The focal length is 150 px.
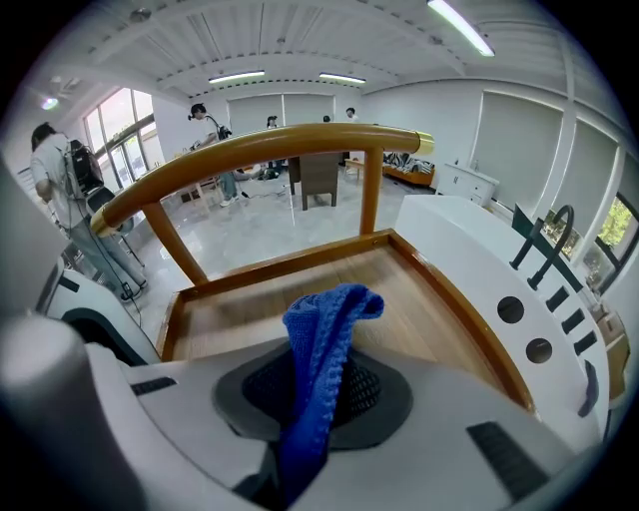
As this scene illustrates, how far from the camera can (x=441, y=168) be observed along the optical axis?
7.838ft

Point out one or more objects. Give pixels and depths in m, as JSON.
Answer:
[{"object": "handle bar", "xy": [261, 151], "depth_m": 0.102}, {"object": "cloth", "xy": [324, 340], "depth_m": 0.069}]

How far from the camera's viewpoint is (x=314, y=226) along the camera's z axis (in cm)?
158.7

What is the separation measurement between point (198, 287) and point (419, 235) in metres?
0.854

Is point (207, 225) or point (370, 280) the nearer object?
point (370, 280)

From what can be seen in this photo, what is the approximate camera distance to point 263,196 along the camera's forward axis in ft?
7.899

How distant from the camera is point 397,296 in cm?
13.6

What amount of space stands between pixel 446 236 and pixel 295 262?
0.695 meters

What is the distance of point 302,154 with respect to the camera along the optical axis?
11.7 centimetres

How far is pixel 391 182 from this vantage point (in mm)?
3164

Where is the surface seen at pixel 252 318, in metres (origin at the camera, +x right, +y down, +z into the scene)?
(-0.060, 0.052, 0.133)

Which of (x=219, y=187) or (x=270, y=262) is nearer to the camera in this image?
(x=270, y=262)

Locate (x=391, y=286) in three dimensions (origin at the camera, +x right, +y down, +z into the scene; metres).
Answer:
(0.078, 0.023, 0.145)

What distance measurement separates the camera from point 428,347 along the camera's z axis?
9.8cm

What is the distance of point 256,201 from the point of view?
2262 millimetres

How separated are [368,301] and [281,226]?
1645mm

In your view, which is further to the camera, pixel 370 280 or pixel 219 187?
pixel 219 187

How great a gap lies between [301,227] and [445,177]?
3.002 metres
